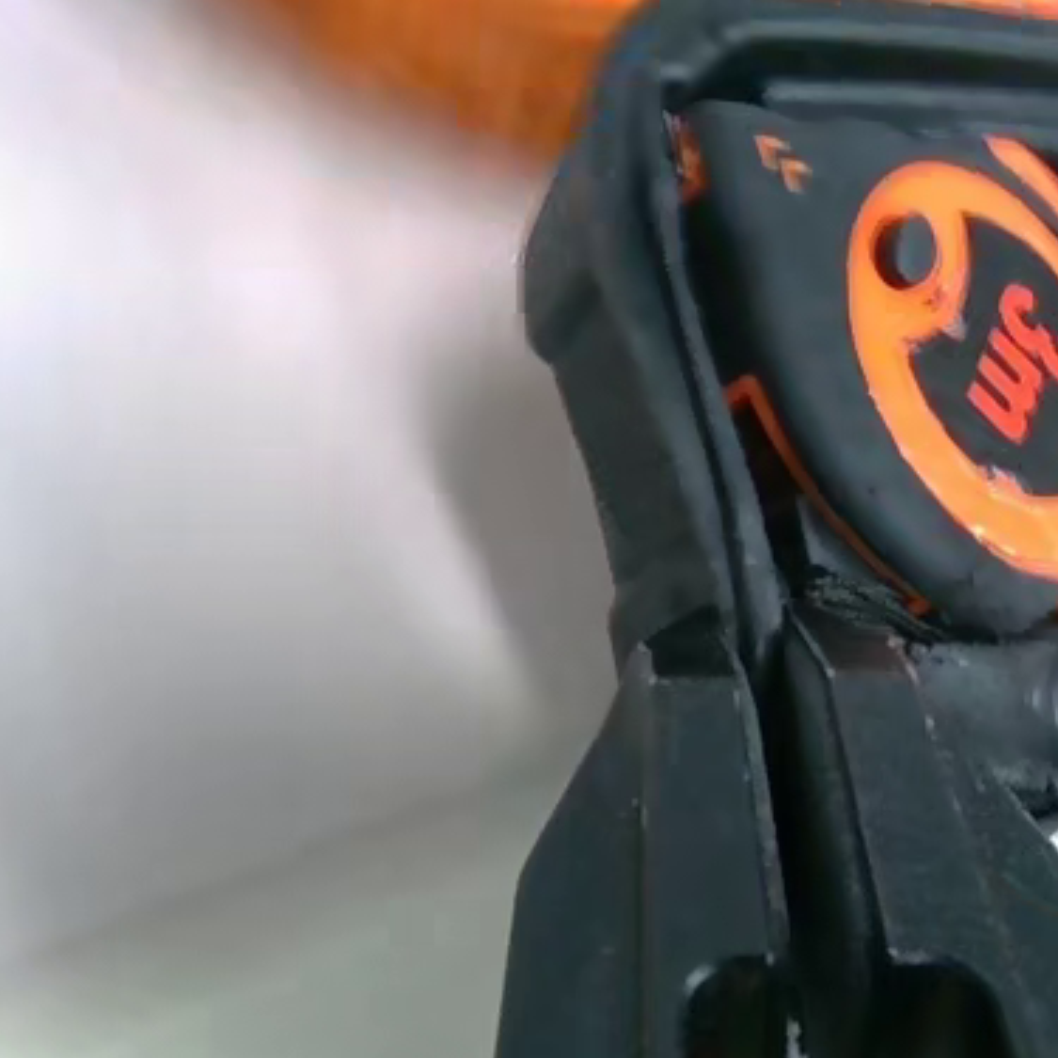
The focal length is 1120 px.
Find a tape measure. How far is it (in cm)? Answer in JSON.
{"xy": [921, 317], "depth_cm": 10.4}
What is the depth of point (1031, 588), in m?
0.101
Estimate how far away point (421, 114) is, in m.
0.203
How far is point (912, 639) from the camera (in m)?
0.100
